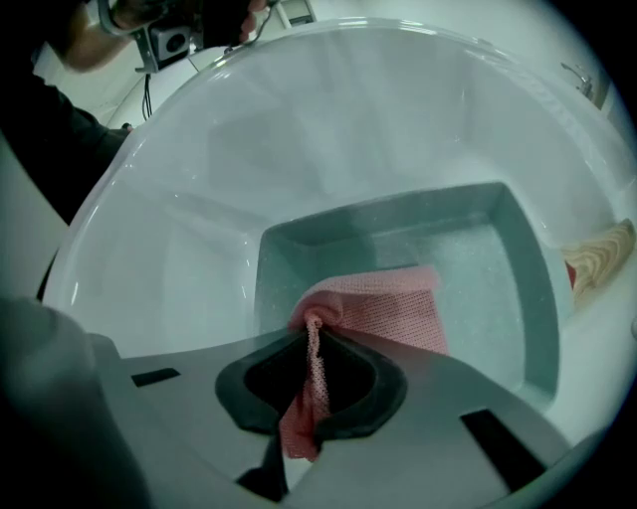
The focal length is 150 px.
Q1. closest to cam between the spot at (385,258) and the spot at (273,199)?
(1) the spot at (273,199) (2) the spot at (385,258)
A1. 2

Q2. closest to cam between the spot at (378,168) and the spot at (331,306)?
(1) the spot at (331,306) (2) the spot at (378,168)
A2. 1

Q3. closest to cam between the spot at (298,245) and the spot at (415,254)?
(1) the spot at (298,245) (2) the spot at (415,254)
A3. 2

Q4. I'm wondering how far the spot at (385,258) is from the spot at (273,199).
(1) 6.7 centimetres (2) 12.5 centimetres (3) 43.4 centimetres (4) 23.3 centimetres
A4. 2

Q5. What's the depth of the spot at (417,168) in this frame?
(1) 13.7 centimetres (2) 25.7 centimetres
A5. 1

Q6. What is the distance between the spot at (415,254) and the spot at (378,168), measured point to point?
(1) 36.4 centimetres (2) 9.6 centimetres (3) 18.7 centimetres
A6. 2

